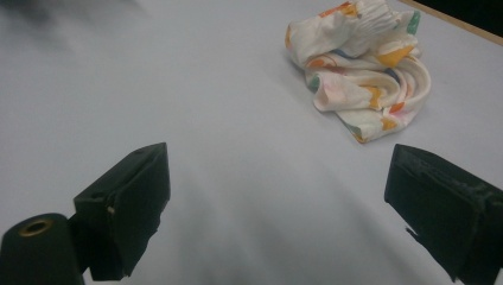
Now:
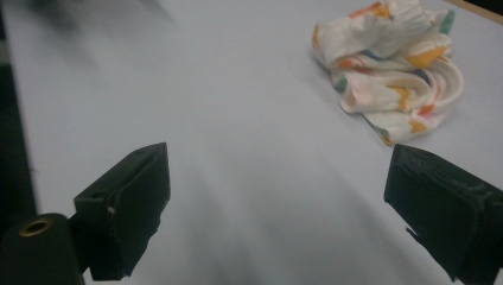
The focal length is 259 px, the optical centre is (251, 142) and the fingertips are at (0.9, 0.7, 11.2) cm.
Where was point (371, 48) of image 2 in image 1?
[342, 47]
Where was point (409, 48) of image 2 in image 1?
[379, 47]
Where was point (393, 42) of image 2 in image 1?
[362, 40]
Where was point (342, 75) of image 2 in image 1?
[315, 74]
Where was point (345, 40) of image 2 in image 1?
[317, 40]
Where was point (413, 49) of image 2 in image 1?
[382, 48]
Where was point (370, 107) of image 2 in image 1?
[343, 105]
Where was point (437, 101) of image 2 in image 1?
[407, 99]
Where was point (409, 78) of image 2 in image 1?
[380, 77]
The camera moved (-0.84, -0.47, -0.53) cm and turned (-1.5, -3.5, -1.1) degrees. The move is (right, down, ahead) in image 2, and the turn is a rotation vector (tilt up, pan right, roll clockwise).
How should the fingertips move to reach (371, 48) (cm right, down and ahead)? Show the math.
Match in image 1: (342, 47)
Lens distortion: small, but there's too little parallax to triangulate reliably
Estimated depth ≈ 19.4 cm
Right of the camera = (x − centre x) × depth ÷ focal length = (371 − 251) × 19.4 ÷ 259 = 9.0 cm
Down from the camera = (y − centre y) × depth ÷ focal length = (48 − 142) × 19.4 ÷ 259 = -7.0 cm
Offset = (right, down, depth) − fingertips = (9.0, -7.0, 19.4) − (0.9, 0.7, 11.2) = (8.1, -7.7, 8.2) cm
Between the fingers? no
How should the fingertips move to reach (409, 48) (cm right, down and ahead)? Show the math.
Match in image 1: (379, 47)
Lens distortion: small
Without the rotation = (379, 47) rotated by (1.5, 3.5, 1.1) degrees = (403, 39)
Shift in y = 39 − 48 = -9 px, too small to triangulate
Estimated depth ≈ 19.3 cm
Right of the camera ≈ 12.0 cm
Down from the camera ≈ -7.1 cm
Offset = (right, down, depth) − fingertips = (12.0, -7.1, 19.3) − (0.9, 0.7, 11.2) = (11.1, -7.8, 8.1) cm
Between the fingers? no
